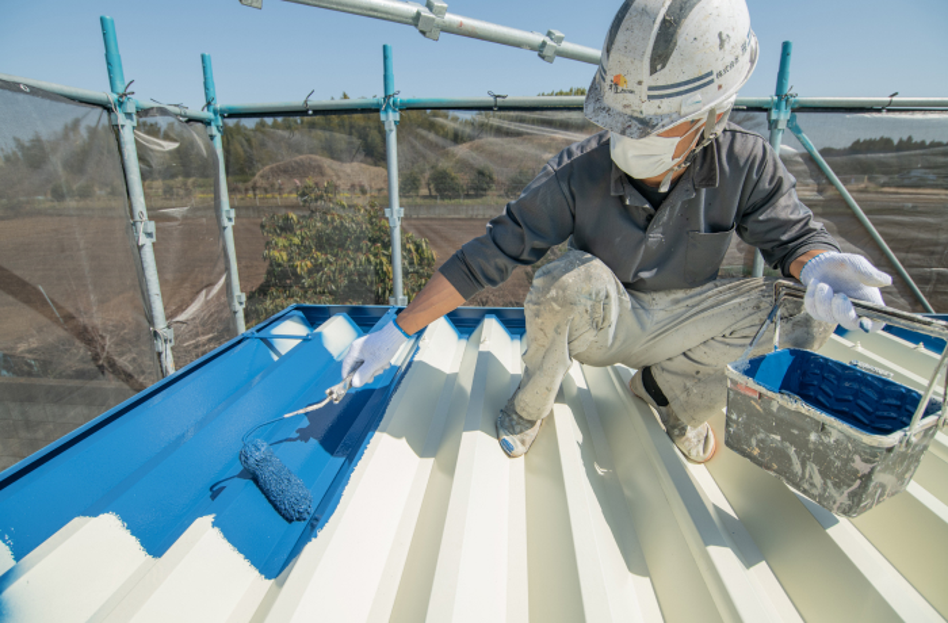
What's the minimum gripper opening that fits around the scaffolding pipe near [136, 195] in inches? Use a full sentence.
The scaffolding pipe near [136, 195] measures 2.1 inches across.
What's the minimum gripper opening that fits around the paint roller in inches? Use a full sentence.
The paint roller measures 6.4 inches across.
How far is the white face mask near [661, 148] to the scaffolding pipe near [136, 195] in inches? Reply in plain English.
Straight-line distance, the white face mask near [661, 148] to the scaffolding pipe near [136, 195]: 78.8 inches.
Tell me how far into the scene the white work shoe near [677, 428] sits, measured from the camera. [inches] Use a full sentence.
From where the picture was taken, the white work shoe near [677, 428] is about 46.9 inches away.
